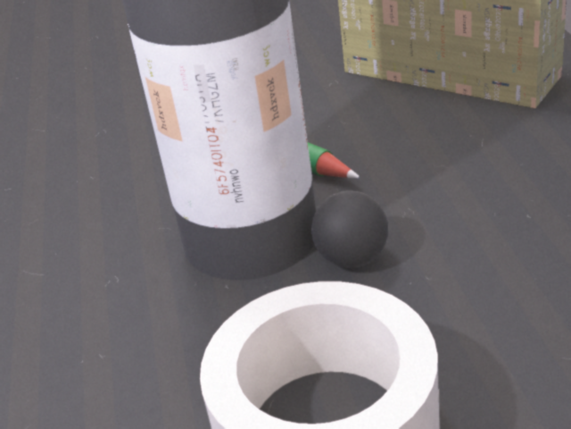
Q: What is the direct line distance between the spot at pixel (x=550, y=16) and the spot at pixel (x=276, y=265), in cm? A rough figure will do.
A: approx. 28 centimetres
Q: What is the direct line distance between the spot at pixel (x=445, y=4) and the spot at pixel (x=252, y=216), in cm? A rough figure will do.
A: approx. 25 centimetres
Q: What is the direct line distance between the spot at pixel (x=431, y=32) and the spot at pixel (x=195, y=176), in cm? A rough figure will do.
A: approx. 26 centimetres
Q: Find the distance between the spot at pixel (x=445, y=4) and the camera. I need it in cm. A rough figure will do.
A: approx. 64 centimetres
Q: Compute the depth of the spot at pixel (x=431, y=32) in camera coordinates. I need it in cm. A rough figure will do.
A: approx. 66 centimetres
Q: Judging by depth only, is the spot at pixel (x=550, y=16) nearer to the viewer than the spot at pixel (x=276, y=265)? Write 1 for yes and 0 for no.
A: 0
